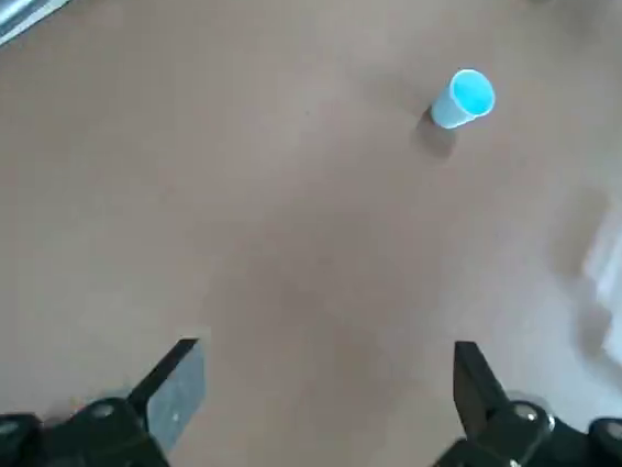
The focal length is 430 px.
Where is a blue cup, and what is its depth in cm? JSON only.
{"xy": [467, 99], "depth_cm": 70.1}
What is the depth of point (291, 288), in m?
0.57
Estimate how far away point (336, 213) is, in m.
0.62
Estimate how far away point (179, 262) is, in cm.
52.6
